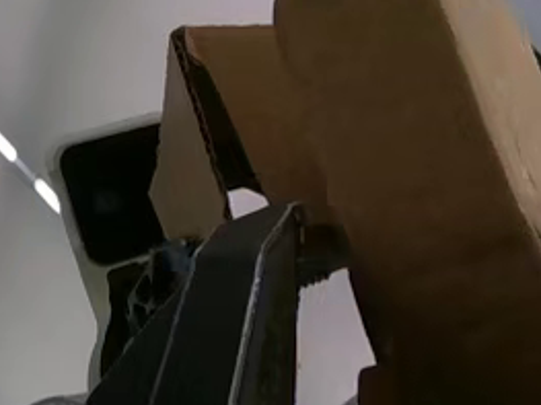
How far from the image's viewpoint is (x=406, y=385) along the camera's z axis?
0.10m

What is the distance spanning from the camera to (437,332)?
9.2cm

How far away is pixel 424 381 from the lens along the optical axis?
0.09 metres

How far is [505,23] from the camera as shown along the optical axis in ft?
0.40

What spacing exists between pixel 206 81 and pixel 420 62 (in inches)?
2.01

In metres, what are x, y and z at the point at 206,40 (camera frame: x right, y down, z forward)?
(-0.010, -0.027, 0.137)

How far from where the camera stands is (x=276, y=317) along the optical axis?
8.0 cm

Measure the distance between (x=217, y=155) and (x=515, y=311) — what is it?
0.06 metres

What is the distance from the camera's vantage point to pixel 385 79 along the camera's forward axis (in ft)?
0.32

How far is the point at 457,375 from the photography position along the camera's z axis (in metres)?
0.09

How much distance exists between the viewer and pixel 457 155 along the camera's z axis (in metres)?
0.09

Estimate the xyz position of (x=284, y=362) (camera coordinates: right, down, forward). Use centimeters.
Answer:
(0.2, 1.6, 8.4)

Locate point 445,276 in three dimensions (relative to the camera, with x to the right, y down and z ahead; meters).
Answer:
(0.020, 0.009, 0.092)

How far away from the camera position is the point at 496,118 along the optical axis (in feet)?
0.31
